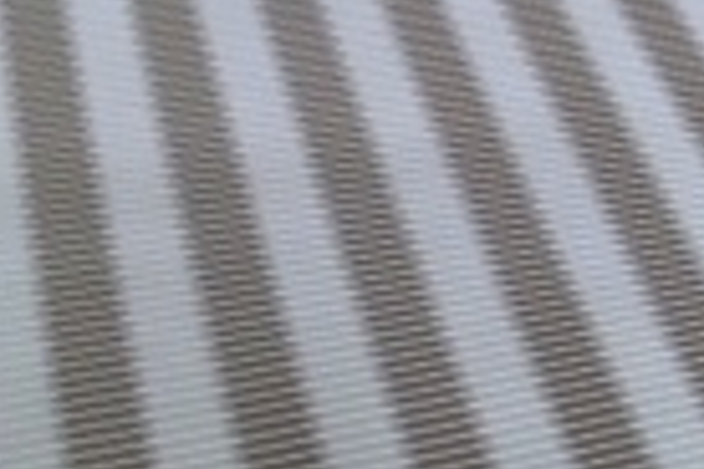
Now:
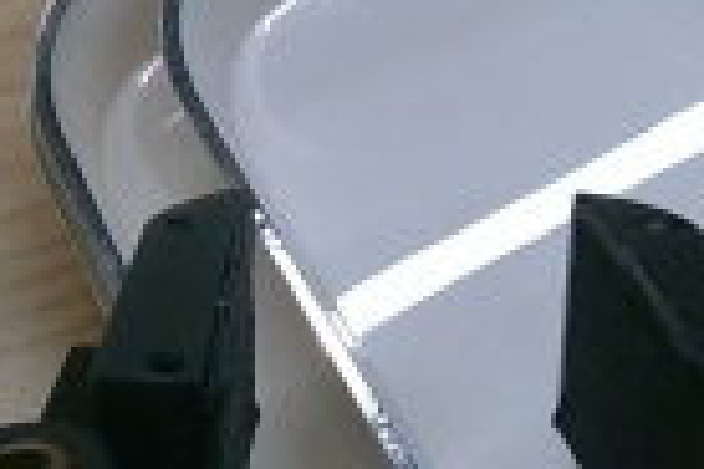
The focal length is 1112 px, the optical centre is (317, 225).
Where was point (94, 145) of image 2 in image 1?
out of view
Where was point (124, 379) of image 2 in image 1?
on the gripper
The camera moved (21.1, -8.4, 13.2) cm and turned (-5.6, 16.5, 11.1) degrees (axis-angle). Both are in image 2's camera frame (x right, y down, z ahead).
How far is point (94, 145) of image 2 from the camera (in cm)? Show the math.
Same point in image 1: out of view, so can't triangulate
Depth by eye ≈ 14.2 cm
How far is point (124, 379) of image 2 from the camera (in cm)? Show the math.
Same point in image 1: it moves with the camera, so can't triangulate
Depth by eye ≈ 7.0 cm
